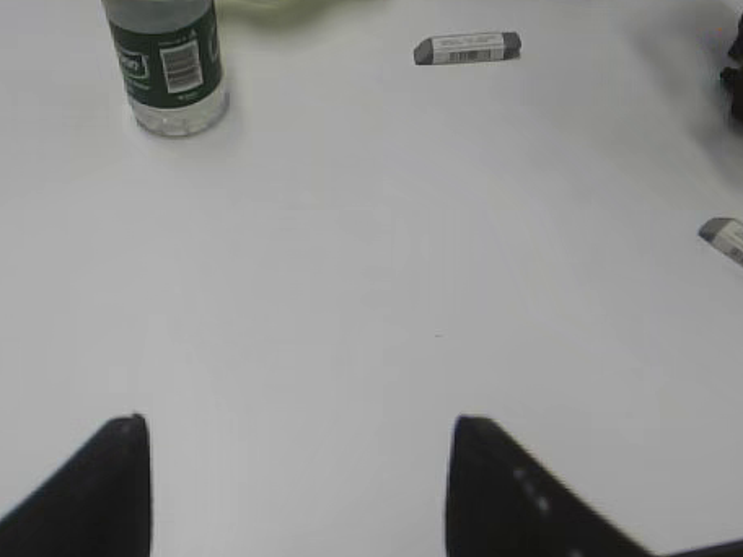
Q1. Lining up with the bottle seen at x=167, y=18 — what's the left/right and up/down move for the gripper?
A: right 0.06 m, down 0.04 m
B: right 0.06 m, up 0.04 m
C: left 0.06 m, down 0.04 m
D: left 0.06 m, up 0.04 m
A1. D

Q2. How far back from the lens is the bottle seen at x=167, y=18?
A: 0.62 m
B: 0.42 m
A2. B

